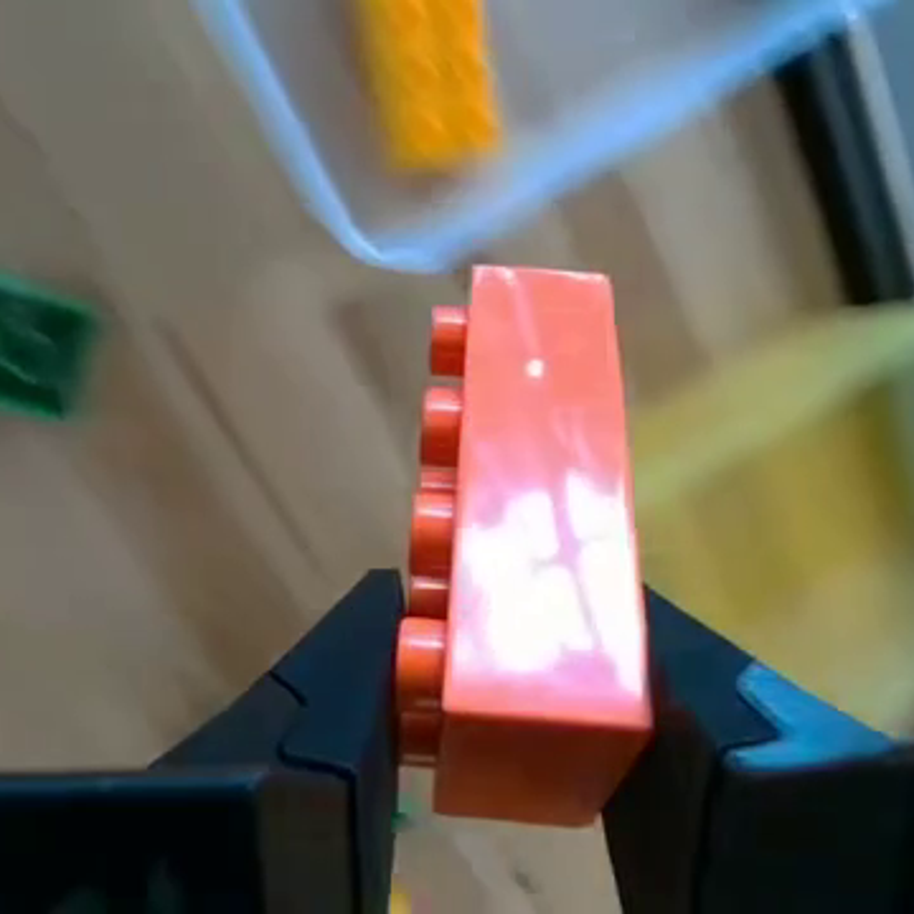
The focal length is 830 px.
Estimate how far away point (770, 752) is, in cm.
6.0
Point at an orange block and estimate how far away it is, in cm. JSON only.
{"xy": [524, 694], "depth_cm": 7.3}
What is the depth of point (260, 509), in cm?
26.9
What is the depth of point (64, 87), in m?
0.225
